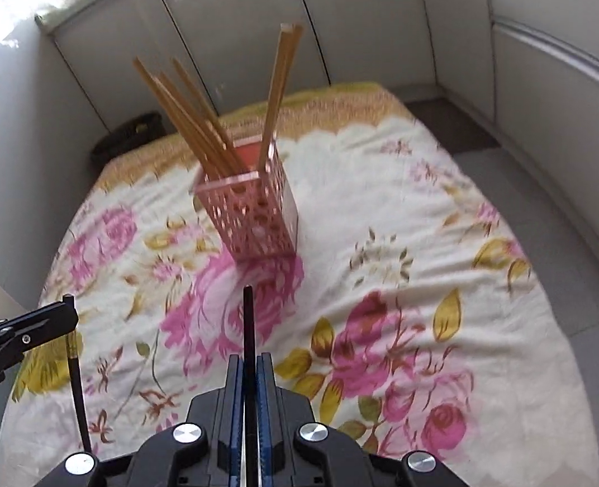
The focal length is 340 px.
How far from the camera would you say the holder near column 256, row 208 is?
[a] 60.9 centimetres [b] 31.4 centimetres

[b] 31.4 centimetres

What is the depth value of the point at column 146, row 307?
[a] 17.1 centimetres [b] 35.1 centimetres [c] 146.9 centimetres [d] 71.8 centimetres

[b] 35.1 centimetres

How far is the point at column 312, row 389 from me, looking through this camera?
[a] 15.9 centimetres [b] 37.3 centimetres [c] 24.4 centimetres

[c] 24.4 centimetres

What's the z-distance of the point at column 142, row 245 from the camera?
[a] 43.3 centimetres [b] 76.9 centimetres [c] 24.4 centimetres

[a] 43.3 centimetres

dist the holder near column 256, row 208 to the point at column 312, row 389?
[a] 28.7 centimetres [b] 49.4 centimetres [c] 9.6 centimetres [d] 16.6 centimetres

[d] 16.6 centimetres

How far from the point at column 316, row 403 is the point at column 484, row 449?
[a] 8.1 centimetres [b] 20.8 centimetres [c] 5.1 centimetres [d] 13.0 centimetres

[d] 13.0 centimetres

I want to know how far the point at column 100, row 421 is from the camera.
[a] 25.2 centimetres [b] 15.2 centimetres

[a] 25.2 centimetres

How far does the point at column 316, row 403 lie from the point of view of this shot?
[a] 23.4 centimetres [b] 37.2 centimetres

[a] 23.4 centimetres

